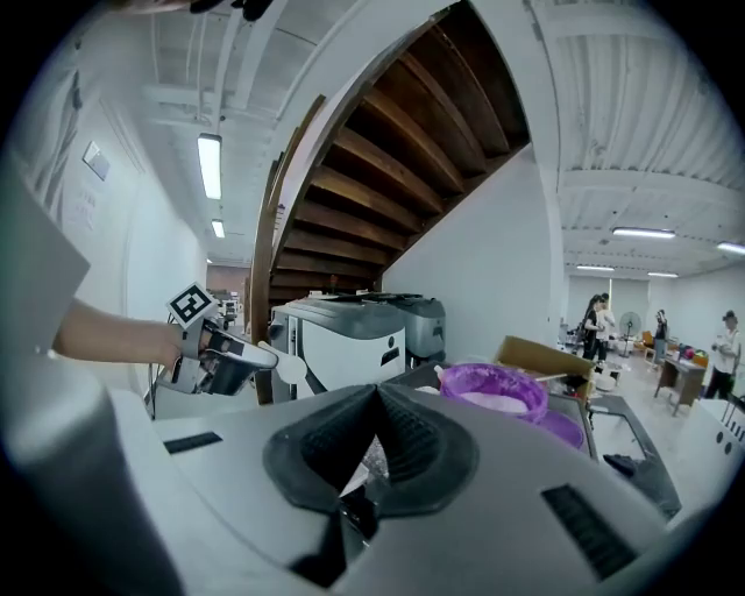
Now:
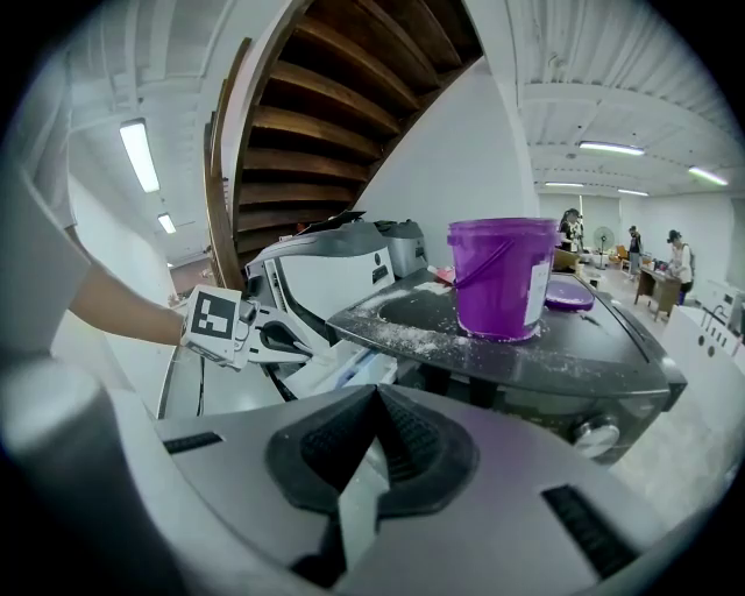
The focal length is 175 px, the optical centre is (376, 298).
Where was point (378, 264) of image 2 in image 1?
[391, 347]
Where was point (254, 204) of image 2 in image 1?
[297, 249]
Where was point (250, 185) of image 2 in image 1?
[298, 232]
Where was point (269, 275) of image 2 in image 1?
[289, 329]
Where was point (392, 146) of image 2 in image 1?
[433, 223]
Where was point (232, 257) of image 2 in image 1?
[264, 289]
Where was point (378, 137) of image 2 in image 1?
[421, 213]
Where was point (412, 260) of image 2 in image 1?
[429, 337]
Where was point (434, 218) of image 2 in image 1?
[459, 299]
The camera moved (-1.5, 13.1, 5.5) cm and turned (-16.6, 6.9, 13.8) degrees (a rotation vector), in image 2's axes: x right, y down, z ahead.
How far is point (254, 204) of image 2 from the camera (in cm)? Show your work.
In image 1: (297, 249)
Lens distortion: too large to triangulate
Depth ≈ 108.5 cm
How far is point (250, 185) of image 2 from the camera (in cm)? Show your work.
In image 1: (298, 232)
Lens distortion: too large to triangulate
Depth ≈ 98.5 cm
